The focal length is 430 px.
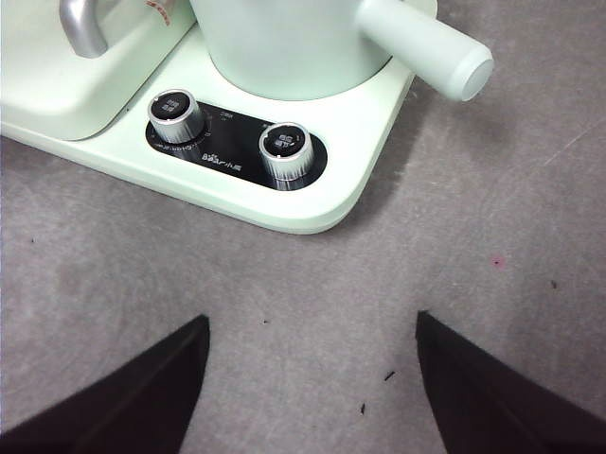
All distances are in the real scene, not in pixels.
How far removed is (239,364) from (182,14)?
27.5cm

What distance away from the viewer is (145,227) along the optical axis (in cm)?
33.4

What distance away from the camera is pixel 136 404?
0.082 meters

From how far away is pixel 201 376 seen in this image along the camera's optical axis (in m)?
0.116

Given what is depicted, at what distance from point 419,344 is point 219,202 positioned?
0.194 metres

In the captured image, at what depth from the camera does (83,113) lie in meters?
0.292

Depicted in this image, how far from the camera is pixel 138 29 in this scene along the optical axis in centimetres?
31.5

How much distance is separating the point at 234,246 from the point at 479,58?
0.202m

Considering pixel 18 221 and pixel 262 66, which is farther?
pixel 18 221

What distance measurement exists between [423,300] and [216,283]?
144 mm

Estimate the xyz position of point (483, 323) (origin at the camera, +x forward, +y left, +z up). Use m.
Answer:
(0.275, -0.111, -0.063)

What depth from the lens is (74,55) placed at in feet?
0.989

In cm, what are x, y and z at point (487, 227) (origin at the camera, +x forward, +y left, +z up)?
(30.8, -12.7, -0.1)

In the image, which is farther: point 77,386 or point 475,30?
point 475,30

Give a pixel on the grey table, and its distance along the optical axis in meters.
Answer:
[312,284], 0.298 meters

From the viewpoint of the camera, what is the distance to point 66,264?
32.4 cm

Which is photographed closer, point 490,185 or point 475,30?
point 490,185

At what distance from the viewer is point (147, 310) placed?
0.982 feet
